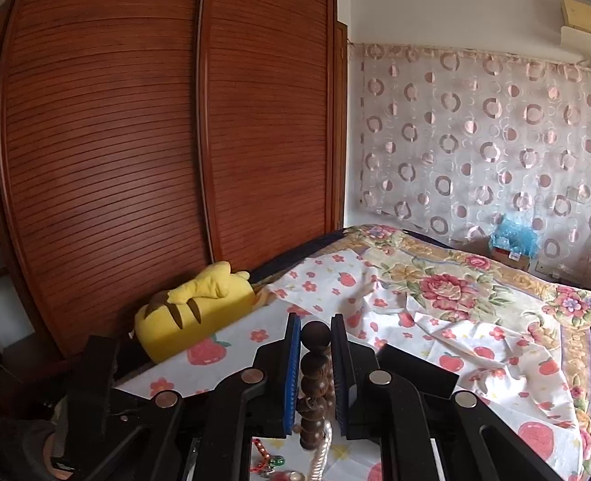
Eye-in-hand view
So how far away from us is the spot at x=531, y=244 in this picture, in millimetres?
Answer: Approximately 1404 millimetres.
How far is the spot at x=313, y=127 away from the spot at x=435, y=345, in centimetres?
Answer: Approximately 105.7 centimetres.
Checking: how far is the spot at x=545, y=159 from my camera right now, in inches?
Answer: Approximately 49.0 inches.
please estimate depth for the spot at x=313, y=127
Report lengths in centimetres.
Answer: Approximately 124.9 centimetres.
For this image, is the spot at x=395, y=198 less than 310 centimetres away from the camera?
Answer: Yes.
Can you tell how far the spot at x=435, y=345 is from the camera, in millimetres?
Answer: Approximately 749 millimetres.
